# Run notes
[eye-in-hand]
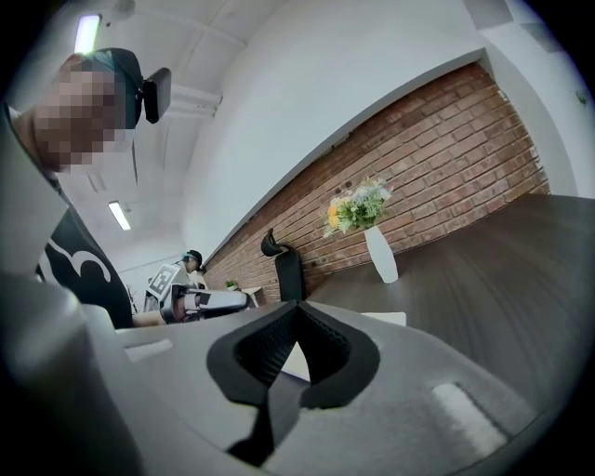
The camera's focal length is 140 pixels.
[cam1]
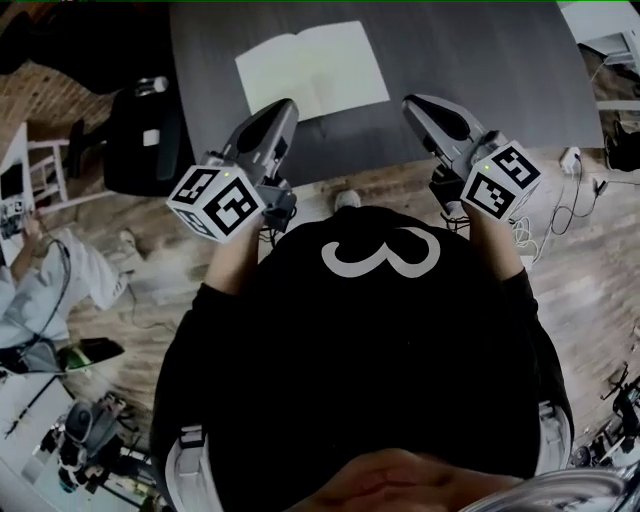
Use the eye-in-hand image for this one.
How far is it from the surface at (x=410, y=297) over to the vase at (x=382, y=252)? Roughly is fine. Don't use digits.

seventeen centimetres

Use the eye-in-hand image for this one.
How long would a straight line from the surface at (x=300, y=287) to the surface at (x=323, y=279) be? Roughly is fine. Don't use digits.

twenty-seven centimetres

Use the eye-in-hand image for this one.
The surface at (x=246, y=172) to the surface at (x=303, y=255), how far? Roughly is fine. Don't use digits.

seventy-eight centimetres

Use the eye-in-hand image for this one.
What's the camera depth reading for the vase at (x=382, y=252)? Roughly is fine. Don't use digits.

forty-three centimetres

